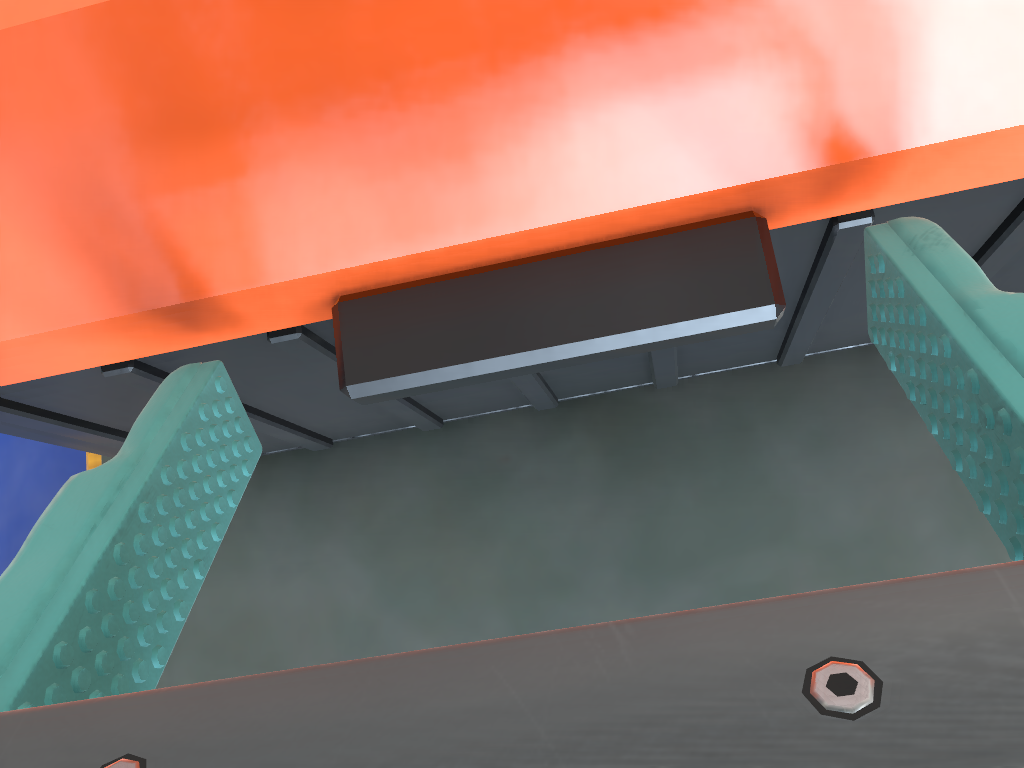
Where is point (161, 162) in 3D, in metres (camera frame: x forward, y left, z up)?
(0.143, 0.056, 0.035)

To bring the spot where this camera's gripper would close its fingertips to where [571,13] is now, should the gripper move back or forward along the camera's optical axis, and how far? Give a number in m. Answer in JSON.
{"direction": "back", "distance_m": 0.024}

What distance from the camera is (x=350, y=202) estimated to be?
0.148 m

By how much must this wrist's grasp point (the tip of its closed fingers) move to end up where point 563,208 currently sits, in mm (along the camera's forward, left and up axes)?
(-4, -4, 23)

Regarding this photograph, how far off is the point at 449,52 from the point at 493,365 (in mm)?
53

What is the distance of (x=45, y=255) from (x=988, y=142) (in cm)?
15.7

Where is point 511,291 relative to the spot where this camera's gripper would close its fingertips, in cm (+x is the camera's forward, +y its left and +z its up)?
(0.8, 0.5, 1.0)

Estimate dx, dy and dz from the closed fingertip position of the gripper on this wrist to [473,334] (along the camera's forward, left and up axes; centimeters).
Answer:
(0.7, 1.1, 0.2)

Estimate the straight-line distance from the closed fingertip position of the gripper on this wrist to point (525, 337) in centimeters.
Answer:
0.6

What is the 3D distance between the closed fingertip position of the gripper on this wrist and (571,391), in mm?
143

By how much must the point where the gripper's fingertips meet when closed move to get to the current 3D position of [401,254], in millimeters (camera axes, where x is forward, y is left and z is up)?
(2, 23, 16)

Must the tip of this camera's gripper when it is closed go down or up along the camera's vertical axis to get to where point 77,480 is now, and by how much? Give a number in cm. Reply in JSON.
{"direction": "down", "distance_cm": 2.0}

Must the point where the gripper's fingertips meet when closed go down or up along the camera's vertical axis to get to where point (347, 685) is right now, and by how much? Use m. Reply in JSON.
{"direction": "down", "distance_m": 0.029}

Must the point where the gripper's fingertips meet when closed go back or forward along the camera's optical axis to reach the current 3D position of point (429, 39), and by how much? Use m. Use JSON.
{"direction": "back", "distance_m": 0.021}

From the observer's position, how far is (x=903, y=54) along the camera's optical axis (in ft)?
0.435

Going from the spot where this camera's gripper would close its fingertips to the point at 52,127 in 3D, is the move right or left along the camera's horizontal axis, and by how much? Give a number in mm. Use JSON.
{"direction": "left", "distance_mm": 76}

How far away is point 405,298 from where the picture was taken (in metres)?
0.164

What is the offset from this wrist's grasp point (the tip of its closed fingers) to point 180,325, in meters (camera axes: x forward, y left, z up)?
(0.019, 0.068, 0.005)

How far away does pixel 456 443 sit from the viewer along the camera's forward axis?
31.2 cm
